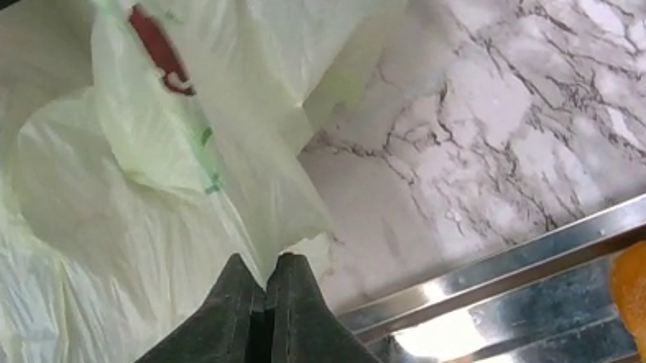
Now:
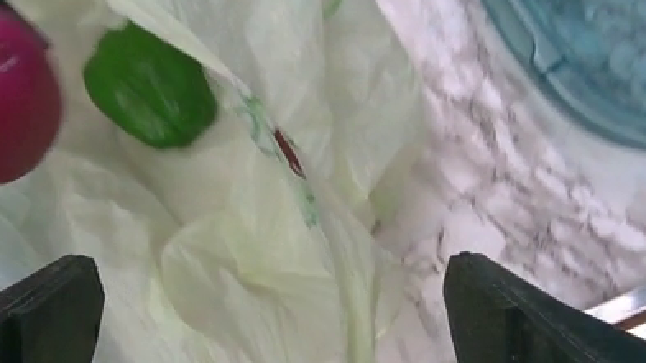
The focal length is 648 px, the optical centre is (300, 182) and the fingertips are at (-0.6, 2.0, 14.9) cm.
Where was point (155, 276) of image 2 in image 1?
[2, 167]
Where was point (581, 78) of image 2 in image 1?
out of view
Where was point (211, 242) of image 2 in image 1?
[91, 122]
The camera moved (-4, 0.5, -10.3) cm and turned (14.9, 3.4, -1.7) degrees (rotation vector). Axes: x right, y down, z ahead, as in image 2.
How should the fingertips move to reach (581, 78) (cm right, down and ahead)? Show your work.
In image 1: out of view, so can't triangulate
Estimated depth ≈ 32.1 cm
Right of the camera = (x - centre x) · depth / focal length = (581 - 300) · 32.1 / 648 = 13.9 cm
Down from the camera = (y - centre y) · depth / focal length = (78 - 182) · 32.1 / 648 = -5.2 cm
Offset = (right, down, depth) - fingertips = (13.9, -5.2, 32.1) - (-0.6, 2.0, 14.9) = (14.5, -7.2, 17.2) cm
Between the fingers? no
